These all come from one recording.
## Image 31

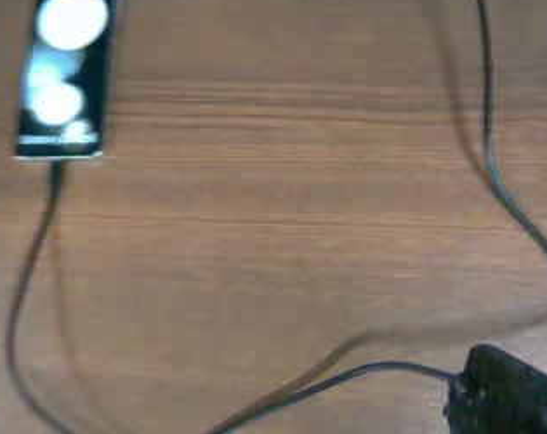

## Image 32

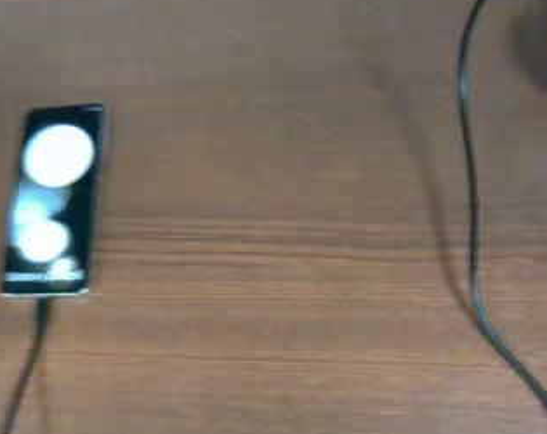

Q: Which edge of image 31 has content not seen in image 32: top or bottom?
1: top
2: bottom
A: 2
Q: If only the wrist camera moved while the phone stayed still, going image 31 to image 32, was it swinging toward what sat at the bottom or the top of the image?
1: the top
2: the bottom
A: 1
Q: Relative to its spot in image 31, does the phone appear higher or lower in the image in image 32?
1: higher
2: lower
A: 2
